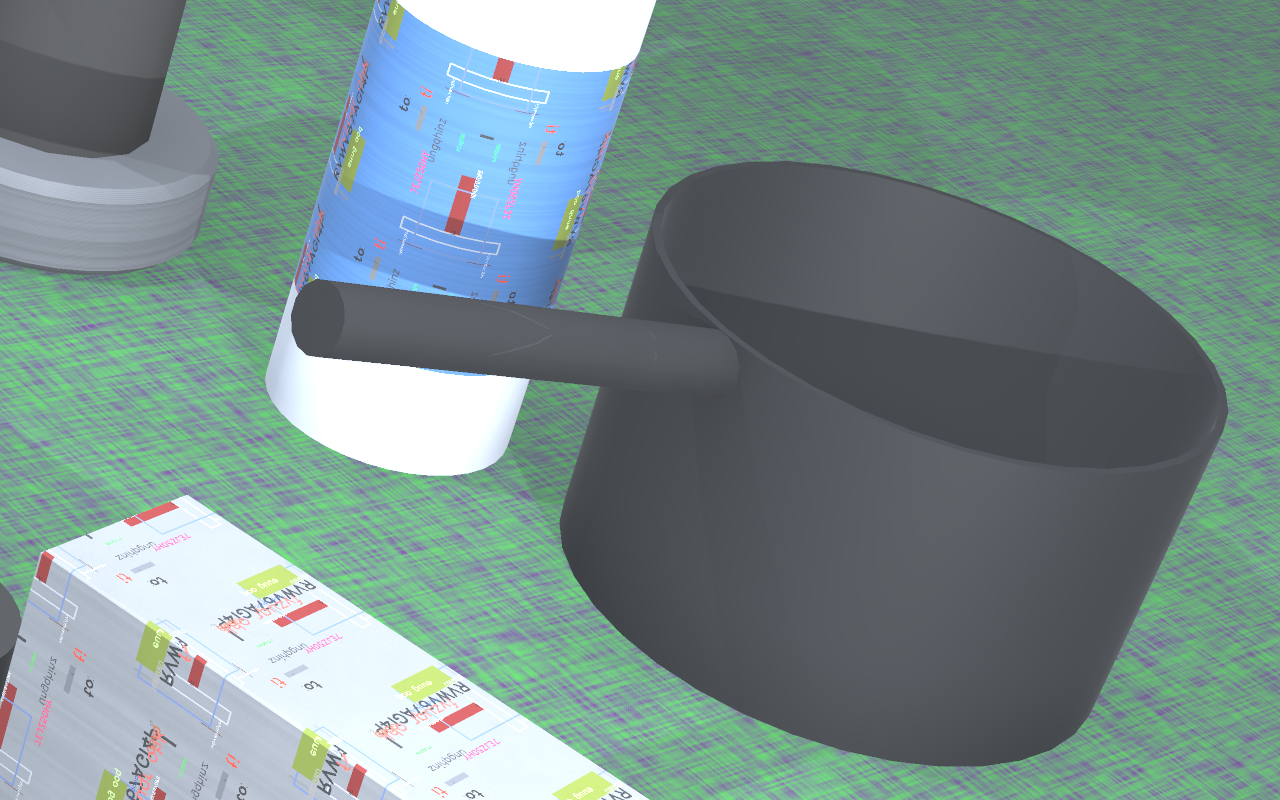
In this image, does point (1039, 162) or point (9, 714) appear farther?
point (1039, 162)

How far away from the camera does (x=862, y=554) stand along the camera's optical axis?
111.2 cm

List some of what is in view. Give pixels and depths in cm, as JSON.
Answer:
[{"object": "pot", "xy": [829, 502], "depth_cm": 110.8}]

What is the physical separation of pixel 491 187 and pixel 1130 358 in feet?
0.785

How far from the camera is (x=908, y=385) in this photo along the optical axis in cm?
129.8

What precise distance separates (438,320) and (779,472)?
14.7 centimetres

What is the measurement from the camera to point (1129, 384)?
49.14 inches

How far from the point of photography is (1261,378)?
1511mm

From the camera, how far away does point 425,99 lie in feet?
3.799

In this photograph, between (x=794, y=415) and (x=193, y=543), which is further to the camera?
(x=794, y=415)

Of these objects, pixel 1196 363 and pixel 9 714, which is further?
pixel 1196 363

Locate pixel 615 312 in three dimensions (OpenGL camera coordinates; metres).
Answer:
(-0.009, 0.034, -1.376)

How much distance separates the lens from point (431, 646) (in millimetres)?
1125

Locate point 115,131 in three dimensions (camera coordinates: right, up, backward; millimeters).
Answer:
(-186, 95, -1273)

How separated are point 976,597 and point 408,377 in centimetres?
21.0

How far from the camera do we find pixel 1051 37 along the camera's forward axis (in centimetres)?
180.9

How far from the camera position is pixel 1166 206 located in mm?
1652

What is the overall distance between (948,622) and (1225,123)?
2.334ft
